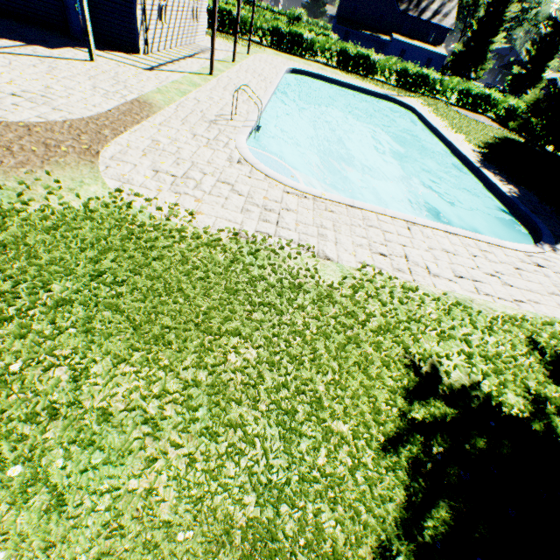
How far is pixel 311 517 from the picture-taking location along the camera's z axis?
239 centimetres

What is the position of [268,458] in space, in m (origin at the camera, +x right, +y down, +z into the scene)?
(-0.11, 1.68, 2.64)

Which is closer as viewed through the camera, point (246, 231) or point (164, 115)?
point (246, 231)

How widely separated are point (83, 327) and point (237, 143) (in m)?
6.61

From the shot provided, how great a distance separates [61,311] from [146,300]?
2.87ft

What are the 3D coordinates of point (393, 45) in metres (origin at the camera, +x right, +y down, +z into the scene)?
(19.83, -41.11, 49.00)

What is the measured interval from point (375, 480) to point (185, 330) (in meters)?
2.57

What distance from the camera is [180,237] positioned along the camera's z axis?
460cm

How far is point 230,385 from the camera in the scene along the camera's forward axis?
3.11 meters

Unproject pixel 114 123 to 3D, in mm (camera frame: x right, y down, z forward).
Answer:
(-4189, -3946, 7074)

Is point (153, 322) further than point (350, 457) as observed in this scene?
Yes

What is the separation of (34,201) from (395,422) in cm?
607

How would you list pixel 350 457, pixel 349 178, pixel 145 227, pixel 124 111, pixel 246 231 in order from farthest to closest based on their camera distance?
pixel 349 178
pixel 124 111
pixel 246 231
pixel 145 227
pixel 350 457

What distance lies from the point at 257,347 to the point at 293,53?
106 ft

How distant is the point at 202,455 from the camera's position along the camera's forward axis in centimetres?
256

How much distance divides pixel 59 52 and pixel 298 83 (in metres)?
16.3

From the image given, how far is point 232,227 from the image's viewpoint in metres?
5.14

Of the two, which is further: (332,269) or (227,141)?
(227,141)

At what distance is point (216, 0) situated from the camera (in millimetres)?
11328

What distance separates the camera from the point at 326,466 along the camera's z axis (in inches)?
109

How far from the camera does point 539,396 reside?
395cm

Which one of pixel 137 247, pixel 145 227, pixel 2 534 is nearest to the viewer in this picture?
pixel 2 534

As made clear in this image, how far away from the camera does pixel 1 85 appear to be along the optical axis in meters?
7.11
